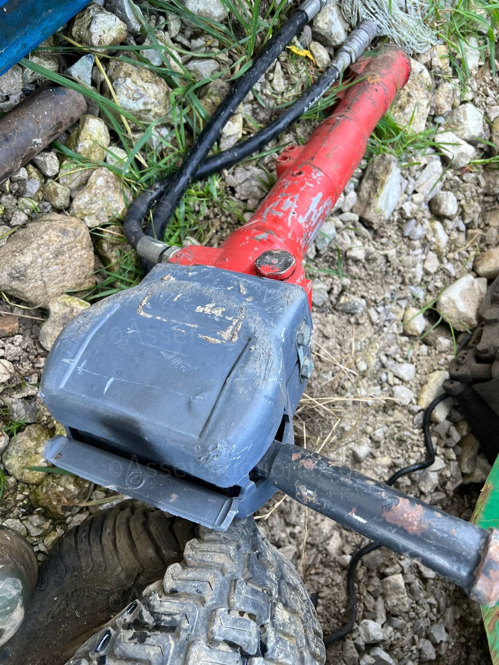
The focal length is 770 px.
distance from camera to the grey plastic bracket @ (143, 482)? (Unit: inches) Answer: around 27.9 inches
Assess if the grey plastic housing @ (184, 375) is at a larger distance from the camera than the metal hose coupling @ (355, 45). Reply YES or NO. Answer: NO
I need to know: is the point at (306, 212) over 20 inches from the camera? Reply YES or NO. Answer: YES
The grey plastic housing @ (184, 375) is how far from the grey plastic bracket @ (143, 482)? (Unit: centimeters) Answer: around 11.3 centimeters
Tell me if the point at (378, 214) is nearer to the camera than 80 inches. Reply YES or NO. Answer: YES
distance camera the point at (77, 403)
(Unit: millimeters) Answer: around 684 millimeters
